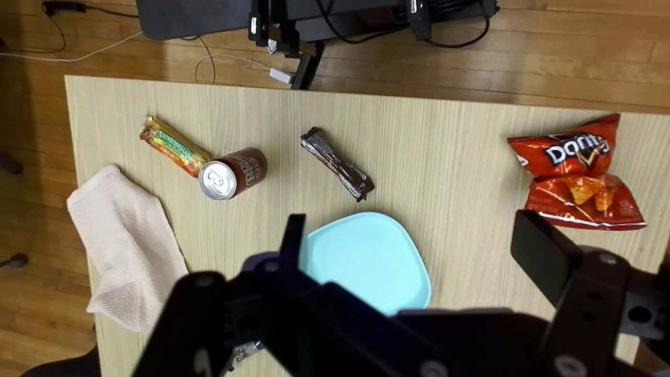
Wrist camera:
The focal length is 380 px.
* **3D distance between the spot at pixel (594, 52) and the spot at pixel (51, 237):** 85.3 in
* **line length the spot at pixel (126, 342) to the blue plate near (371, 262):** 20.5 in
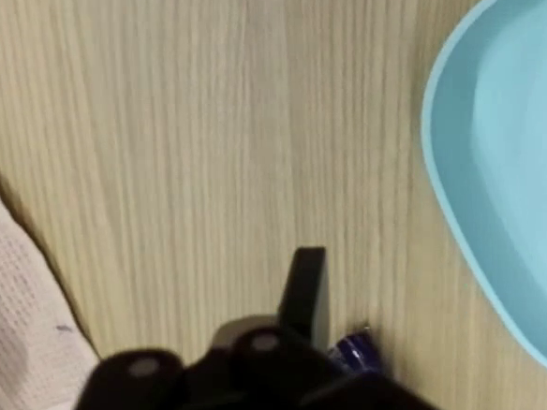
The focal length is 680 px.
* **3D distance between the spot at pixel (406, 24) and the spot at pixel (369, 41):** 0.7 in
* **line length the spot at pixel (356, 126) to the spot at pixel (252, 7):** 2.6 in
